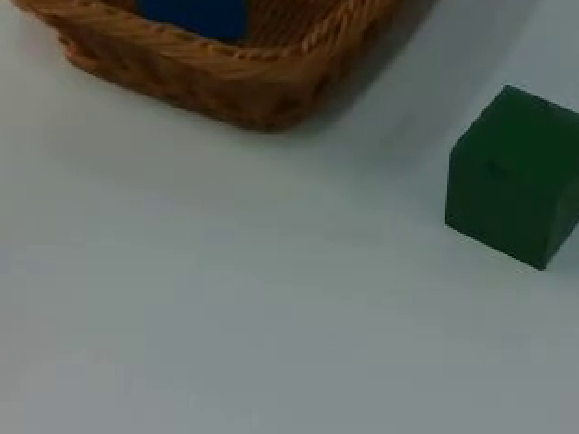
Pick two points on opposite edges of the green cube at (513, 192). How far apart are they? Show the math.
True size ≈ 6.8 cm
Edges: (488, 246), (556, 103)
Size in the image = sqrt((556 - 488)^2 + (246 - 103)^2) = 158 px
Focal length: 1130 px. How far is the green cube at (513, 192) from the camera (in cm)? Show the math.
Distance from the camera = focal length * true size / size in the image = 1130 * 6.8 / 158 = 48.6 cm
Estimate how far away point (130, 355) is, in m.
0.477
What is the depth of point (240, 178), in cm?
54.1
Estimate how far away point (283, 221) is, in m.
0.521
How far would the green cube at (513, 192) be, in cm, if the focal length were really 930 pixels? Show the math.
Distance from the camera = focal length * true size / size in the image = 930 * 6.8 / 158 = 40.0 cm
